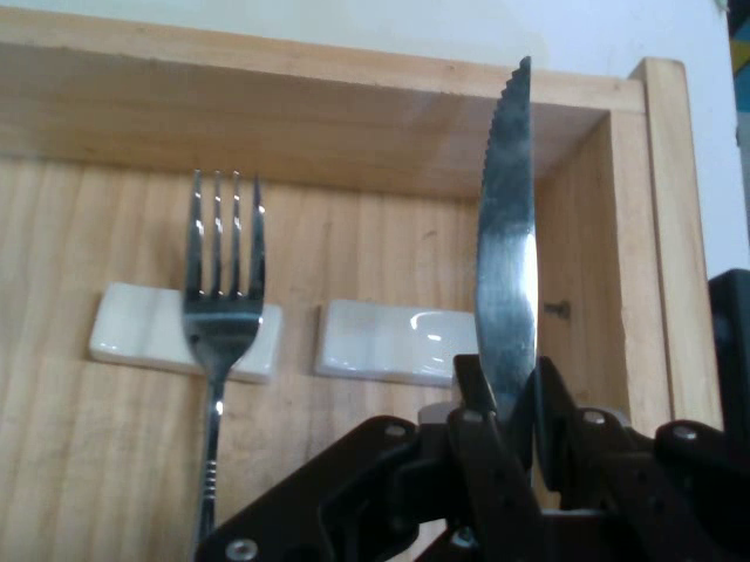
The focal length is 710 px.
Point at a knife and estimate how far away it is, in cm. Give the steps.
Location: (508, 282)
Edges: (477, 265), (536, 265)
Size in the image = 536 - 477 = 59 px
True size ≈ 1.4 cm
Depth = focal length · true size / size in the image = 710 · 1.4 / 59 = 16.8 cm
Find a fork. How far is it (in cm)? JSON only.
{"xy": [222, 340], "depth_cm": 28.8}
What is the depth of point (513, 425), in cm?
16.4
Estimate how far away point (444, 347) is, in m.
0.30
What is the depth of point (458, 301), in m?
0.33
